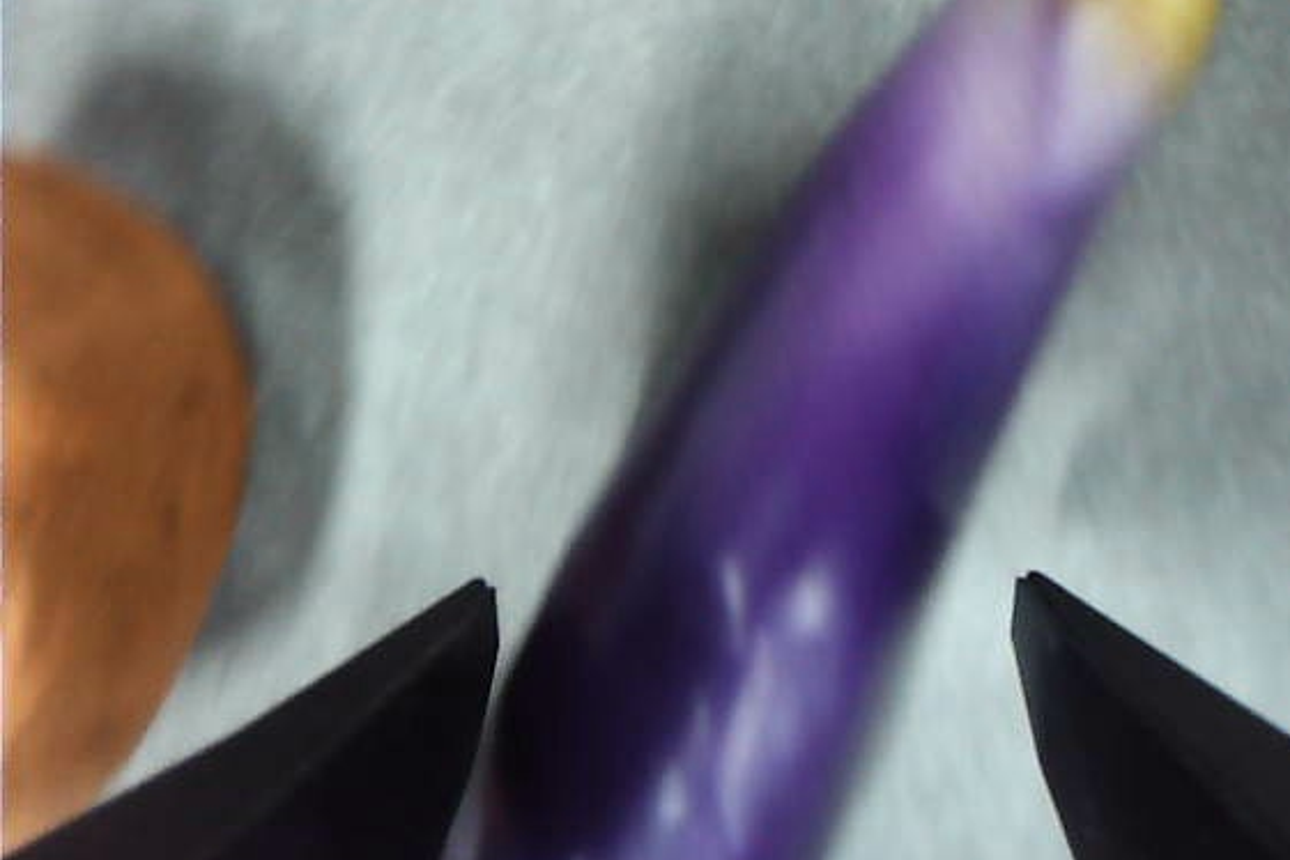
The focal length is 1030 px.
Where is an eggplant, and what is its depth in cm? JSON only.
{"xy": [697, 681], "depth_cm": 10.2}
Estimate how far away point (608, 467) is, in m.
0.15
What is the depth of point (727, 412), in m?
0.11
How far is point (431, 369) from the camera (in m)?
0.15
